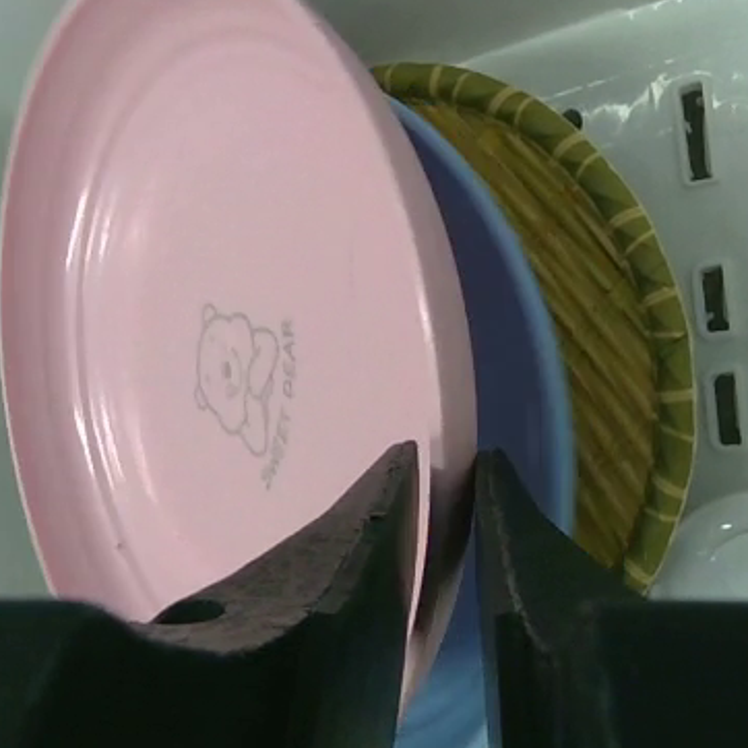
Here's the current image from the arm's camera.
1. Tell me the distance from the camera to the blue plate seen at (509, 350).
Approx. 16.3 centimeters
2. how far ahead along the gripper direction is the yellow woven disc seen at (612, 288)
Approx. 5.6 centimeters
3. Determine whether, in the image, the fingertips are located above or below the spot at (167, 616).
Above
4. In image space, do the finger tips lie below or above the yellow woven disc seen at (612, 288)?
Below
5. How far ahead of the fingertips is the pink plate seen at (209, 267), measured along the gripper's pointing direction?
Approx. 6.4 centimeters
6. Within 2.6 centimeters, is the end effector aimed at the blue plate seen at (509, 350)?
Yes
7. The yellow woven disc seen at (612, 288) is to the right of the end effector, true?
Yes
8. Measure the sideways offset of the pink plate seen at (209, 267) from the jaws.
5.9 centimeters to the left
